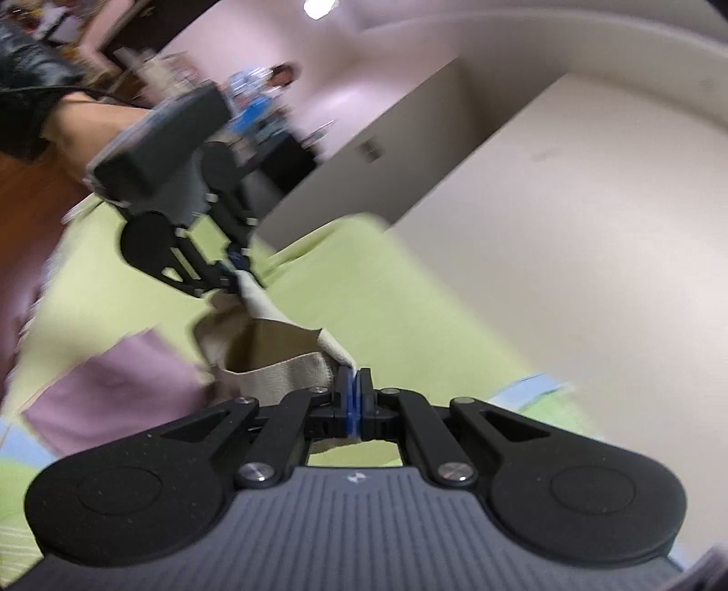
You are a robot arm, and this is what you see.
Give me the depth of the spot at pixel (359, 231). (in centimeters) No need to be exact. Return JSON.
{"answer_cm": 100}
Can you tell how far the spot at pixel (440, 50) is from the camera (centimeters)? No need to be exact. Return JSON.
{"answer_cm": 207}
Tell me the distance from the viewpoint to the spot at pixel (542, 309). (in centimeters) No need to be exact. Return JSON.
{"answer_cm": 87}
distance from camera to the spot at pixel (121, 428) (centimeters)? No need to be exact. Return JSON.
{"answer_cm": 31}
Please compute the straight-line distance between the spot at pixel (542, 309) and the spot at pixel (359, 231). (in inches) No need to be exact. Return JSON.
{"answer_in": 23}
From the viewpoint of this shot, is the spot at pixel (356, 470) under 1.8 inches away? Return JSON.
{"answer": false}
